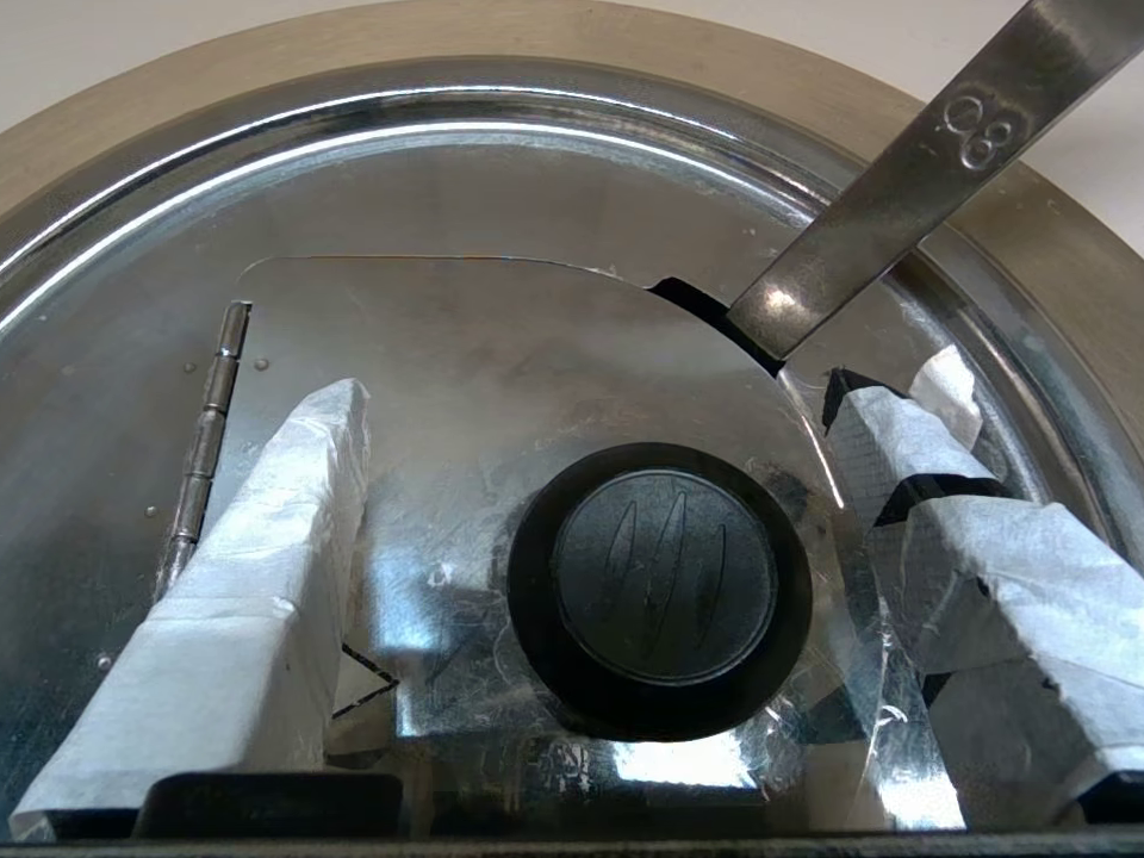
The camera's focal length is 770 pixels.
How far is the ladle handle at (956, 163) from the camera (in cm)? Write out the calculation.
Real span ≈ 1.5 cm
Opposite edges: (916, 118), (980, 190)
Span in pixels = √((980 - 916)² + (190 - 118)²) = 96 px
Distance from the camera = focal length × real span / span in pixels = 770 × 1.5 / 96 = 12.0 cm
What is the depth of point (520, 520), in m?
0.102
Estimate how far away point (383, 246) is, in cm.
12.7
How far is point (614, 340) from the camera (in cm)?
11.5
